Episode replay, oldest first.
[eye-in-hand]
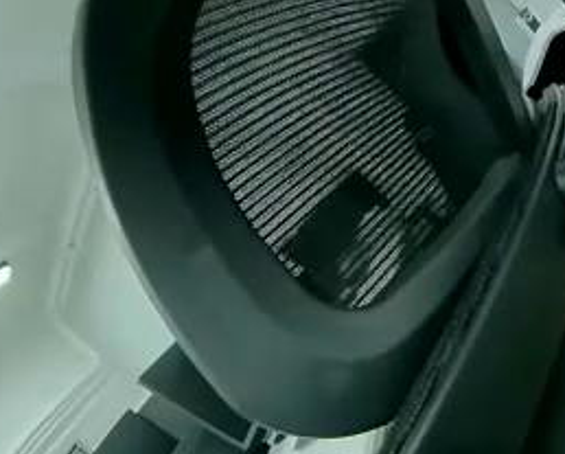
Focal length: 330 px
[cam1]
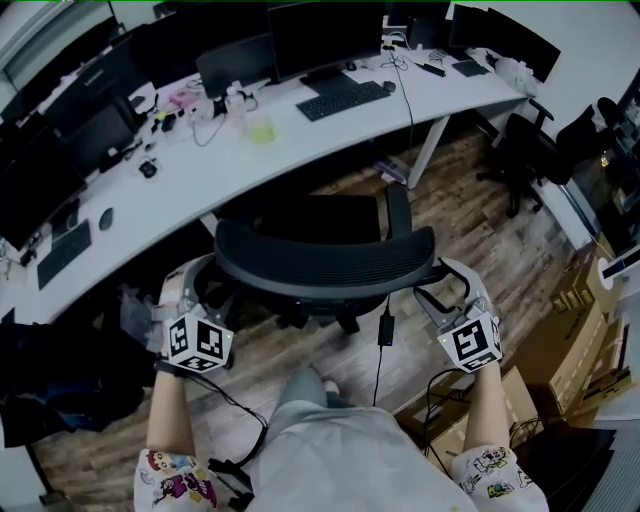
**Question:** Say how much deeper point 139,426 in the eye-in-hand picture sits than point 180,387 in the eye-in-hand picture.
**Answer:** 20.9 centimeters.

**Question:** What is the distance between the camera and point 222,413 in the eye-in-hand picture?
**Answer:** 73.4 centimeters.

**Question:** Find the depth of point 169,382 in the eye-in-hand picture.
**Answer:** 75.2 centimeters.

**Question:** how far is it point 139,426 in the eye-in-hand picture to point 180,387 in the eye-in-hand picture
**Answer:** 39.7 centimeters.

